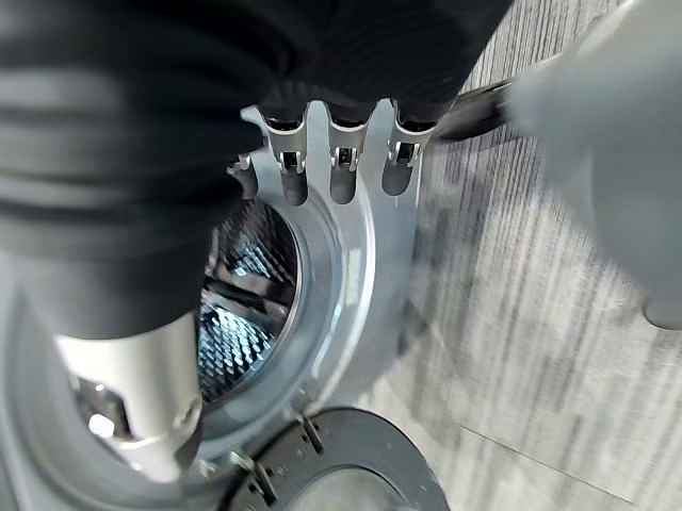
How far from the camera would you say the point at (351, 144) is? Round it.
~6 inches
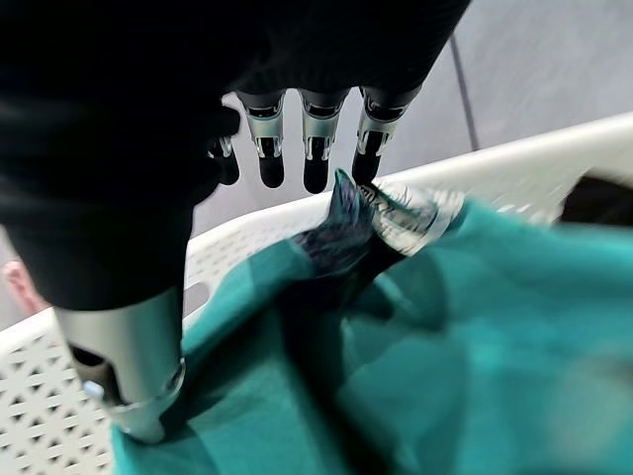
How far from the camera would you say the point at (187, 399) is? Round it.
~4 inches
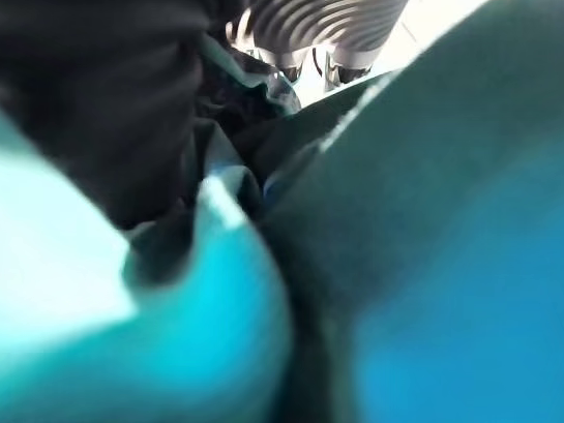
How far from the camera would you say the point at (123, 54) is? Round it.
~3 inches
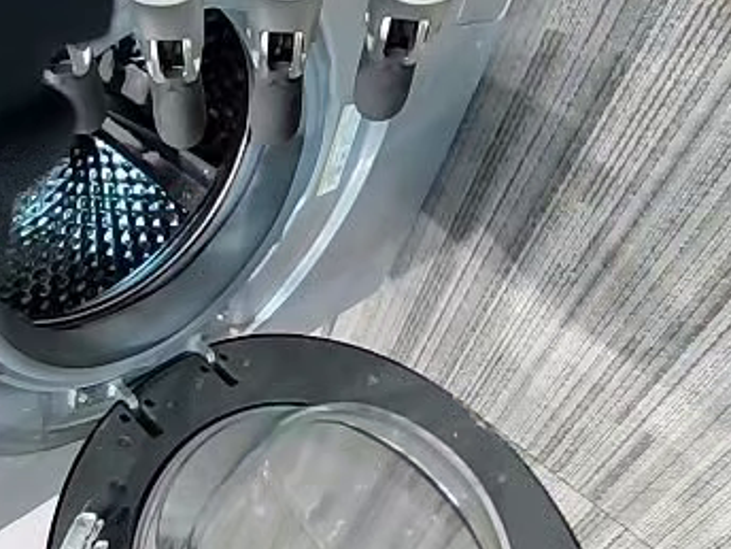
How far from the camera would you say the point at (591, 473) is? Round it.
~32 inches
